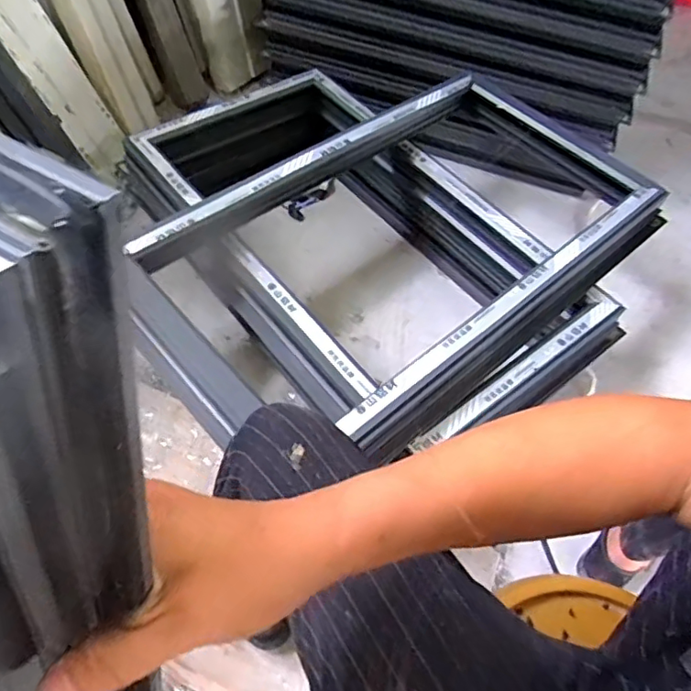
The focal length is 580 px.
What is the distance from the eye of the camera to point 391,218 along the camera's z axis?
1.389 meters

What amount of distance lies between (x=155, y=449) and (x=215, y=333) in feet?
0.952

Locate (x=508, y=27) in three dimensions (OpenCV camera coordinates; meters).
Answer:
(0.350, -0.684, 1.249)

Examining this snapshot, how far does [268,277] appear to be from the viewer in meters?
0.983

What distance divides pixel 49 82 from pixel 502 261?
3.196ft

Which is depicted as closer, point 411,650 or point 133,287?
point 411,650

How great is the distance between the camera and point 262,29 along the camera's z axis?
1.470 metres

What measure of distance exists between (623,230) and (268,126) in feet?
2.500

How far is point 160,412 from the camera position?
3.430 feet

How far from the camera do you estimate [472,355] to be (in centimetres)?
85.1

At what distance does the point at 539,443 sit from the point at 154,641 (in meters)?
0.203

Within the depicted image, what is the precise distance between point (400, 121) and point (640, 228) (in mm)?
490

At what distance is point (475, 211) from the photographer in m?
1.126

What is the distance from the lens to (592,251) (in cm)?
96.9

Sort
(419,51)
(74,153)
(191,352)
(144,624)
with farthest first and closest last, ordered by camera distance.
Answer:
(419,51) → (74,153) → (191,352) → (144,624)

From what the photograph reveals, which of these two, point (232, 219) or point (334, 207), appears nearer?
point (232, 219)

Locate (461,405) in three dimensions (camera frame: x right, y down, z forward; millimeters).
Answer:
(171, 89, 857)

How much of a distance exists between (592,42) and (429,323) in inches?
26.66

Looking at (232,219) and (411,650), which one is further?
(232,219)

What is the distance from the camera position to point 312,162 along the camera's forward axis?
1025mm

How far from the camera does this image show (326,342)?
0.905 meters

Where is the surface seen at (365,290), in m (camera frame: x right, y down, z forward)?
(0.042, -0.119, 1.240)

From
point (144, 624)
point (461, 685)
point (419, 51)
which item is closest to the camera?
point (144, 624)
